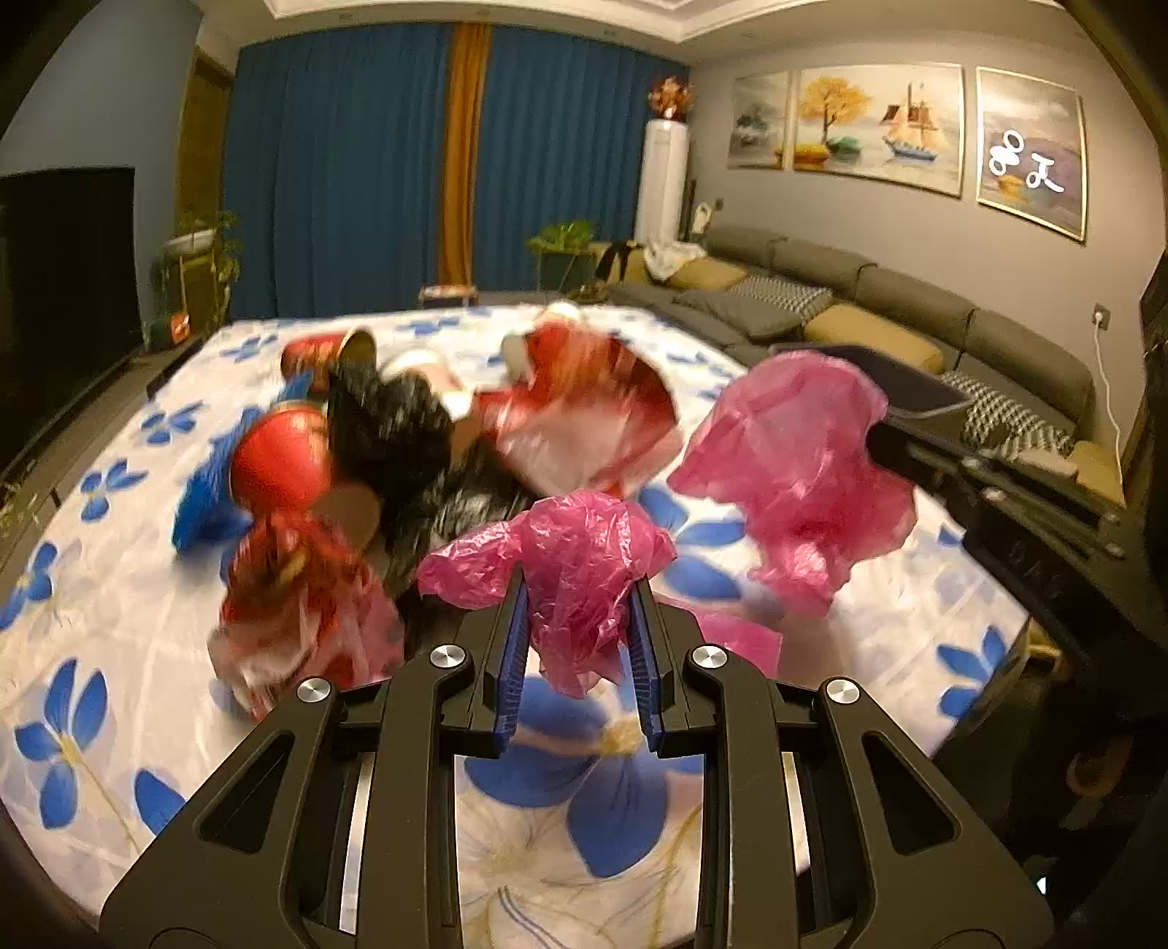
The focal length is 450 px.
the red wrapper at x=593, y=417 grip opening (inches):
3.3
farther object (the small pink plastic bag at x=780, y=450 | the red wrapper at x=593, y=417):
red wrapper
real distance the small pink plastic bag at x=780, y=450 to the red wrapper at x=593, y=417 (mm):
94
